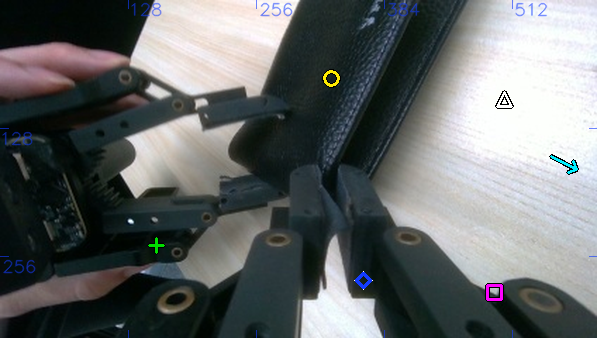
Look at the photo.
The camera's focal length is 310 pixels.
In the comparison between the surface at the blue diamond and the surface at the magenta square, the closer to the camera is the surface at the blue diamond.
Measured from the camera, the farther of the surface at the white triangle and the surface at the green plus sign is the surface at the green plus sign.
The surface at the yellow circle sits 113 mm from the camera.
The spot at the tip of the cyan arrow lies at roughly 98 mm from the camera.
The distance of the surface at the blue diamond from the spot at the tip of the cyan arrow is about 81 mm.
